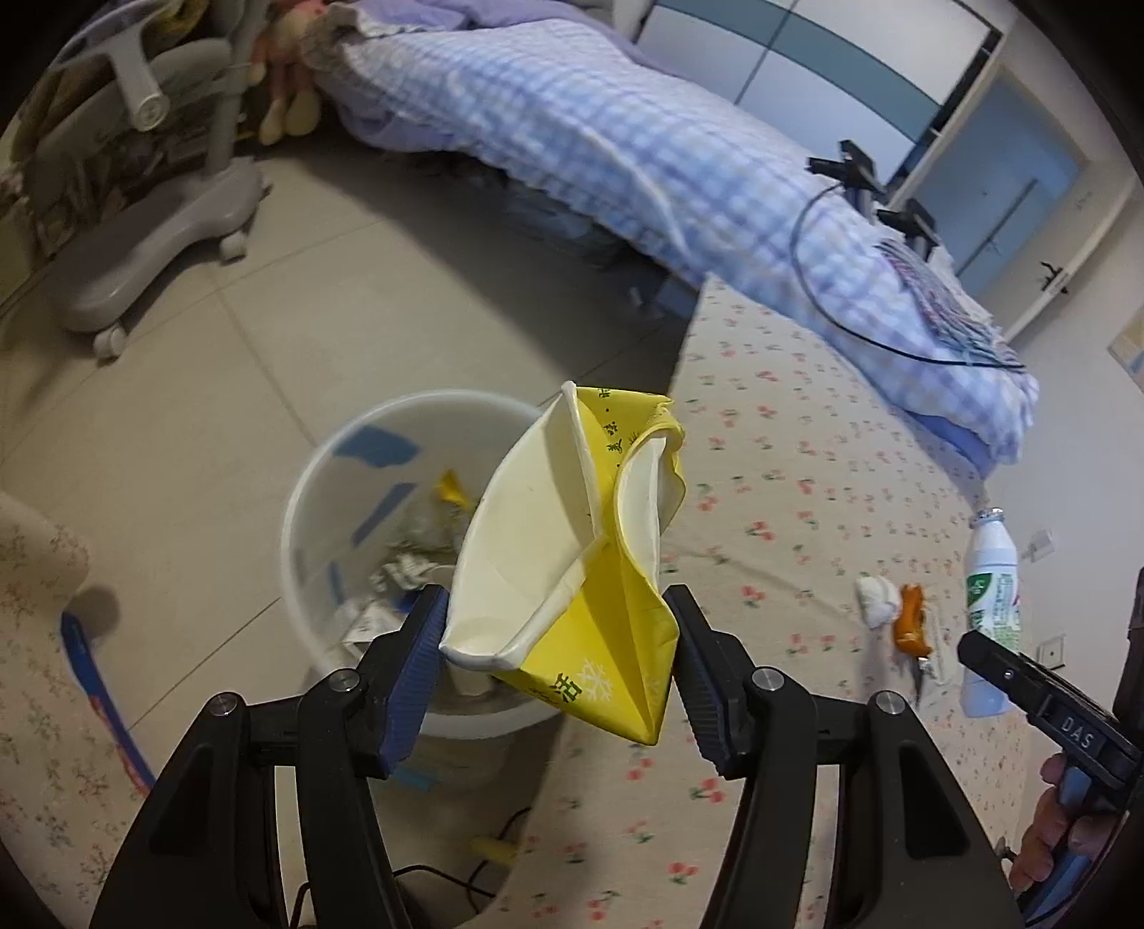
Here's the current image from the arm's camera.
When the white wad is pulled away from the crushed yellow paper cup, which side of the white wad goes last, left or right?
Left
If the camera were centred on the white wad and should pan to centre the crushed yellow paper cup, which pan direction would be an error, right or left?
Right
A laser rangefinder at the camera fires one pulse that strikes both the crushed yellow paper cup and the white wad. Does the reflection off the crushed yellow paper cup come back later?
No
A list sorted from nearest to farthest from the camera puts the white wad before the crushed yellow paper cup. Is that order correct or wrong?
Wrong
